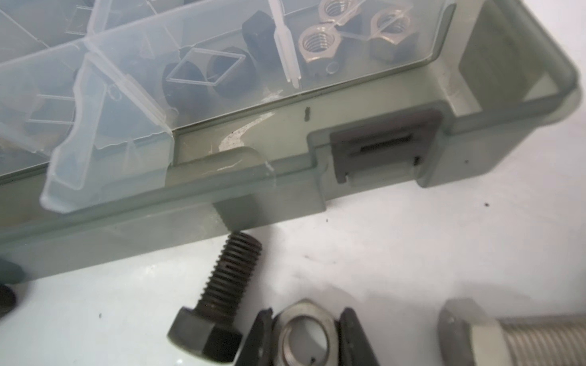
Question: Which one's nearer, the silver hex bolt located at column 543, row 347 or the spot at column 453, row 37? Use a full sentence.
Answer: Checking the silver hex bolt located at column 543, row 347 against the spot at column 453, row 37, the one with less depth is the silver hex bolt located at column 543, row 347.

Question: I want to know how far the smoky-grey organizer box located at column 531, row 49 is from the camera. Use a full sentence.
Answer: The distance from the camera to the smoky-grey organizer box located at column 531, row 49 is 74 millimetres.

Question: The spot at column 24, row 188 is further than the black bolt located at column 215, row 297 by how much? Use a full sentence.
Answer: Depth-wise, the spot at column 24, row 188 exceeds the black bolt located at column 215, row 297 by 64 millimetres.

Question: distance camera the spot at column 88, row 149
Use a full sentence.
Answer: The distance between the camera and the spot at column 88, row 149 comes out to 94 millimetres.

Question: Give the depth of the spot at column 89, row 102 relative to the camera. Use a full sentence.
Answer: From where the picture was taken, the spot at column 89, row 102 is about 99 millimetres away.

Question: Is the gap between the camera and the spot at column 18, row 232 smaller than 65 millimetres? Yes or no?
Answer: no

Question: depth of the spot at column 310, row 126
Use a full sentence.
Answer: From where the picture was taken, the spot at column 310, row 126 is about 136 millimetres away.

